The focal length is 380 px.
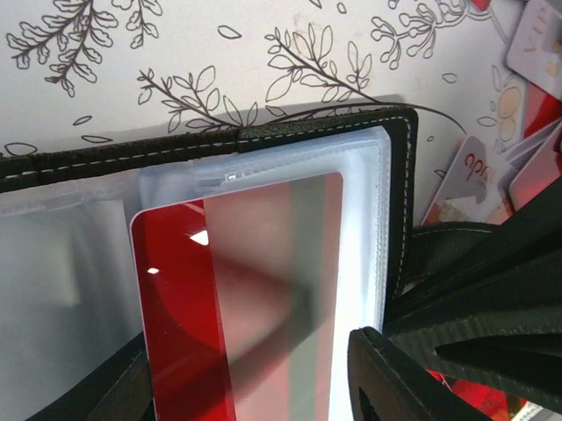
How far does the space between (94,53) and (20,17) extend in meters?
0.013

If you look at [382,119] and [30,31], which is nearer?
[30,31]

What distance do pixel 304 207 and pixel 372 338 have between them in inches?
1.42

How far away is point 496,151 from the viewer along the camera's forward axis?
0.484ft

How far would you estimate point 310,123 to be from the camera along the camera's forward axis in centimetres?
9.9

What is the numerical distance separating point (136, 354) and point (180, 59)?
0.203 feet

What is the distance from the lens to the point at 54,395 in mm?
83

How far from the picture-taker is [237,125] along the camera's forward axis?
0.301 ft

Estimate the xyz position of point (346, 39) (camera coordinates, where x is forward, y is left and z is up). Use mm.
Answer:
(101, -17, 45)

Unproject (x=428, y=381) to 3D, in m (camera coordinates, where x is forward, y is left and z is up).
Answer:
(0.066, -0.025, -0.029)

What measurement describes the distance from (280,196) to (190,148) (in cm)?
2.5

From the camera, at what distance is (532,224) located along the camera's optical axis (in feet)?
0.357

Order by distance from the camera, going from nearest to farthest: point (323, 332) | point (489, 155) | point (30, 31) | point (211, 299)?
point (30, 31) < point (211, 299) < point (323, 332) < point (489, 155)

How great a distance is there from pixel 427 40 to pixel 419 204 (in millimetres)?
52

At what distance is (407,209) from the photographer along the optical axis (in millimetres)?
122

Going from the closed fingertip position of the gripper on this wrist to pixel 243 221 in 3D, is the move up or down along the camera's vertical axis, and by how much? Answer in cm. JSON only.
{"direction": "up", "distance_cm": 3.2}

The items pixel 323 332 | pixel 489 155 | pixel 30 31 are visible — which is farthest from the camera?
pixel 489 155

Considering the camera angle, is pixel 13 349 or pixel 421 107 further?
pixel 421 107

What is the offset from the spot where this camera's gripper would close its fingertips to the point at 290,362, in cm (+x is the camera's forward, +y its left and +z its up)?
(1.8, -0.7, -1.1)

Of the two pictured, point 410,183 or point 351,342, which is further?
point 410,183

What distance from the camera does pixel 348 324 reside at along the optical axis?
0.402 ft

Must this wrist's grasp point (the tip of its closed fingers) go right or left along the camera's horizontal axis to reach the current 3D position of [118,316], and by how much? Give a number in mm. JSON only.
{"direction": "left", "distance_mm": 33}

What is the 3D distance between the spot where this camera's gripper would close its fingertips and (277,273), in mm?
19

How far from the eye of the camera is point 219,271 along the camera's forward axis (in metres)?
0.091

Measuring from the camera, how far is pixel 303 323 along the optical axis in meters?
0.112

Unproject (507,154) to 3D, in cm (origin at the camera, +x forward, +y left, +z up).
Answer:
(15.1, -8.6, 2.1)

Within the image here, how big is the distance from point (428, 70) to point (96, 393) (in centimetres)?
12.0
